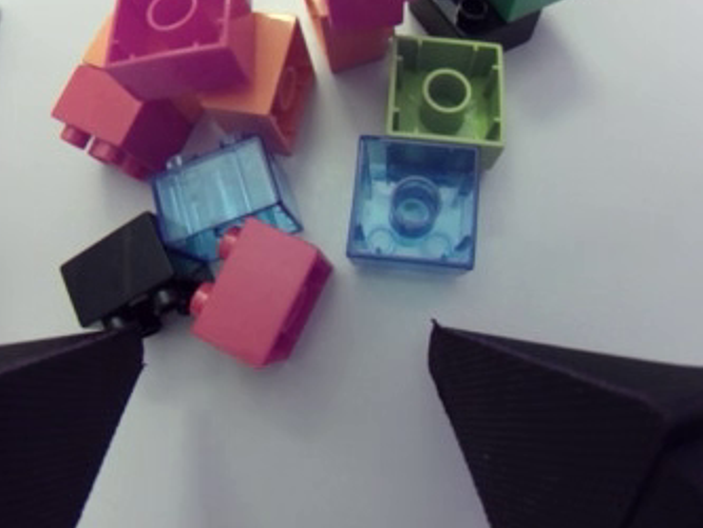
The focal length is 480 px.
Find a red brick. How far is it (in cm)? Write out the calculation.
Position in the image: (264, 294)
Edges: (226, 352), (285, 233)
Span in the image = √((285 - 226)² + (352 - 233)²) = 133 px
Actual span ≈ 3.1 cm
Depth = focal length · actual span / span in the image = 480 · 3.1 / 133 = 11.2 cm
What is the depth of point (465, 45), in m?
0.12
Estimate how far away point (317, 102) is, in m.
0.15
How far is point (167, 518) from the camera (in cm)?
12.9
